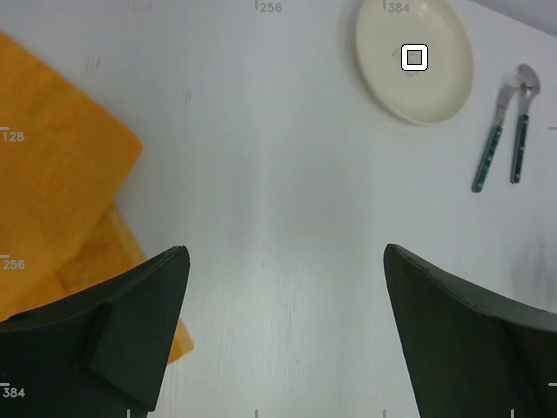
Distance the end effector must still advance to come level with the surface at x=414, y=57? 38.7 centimeters
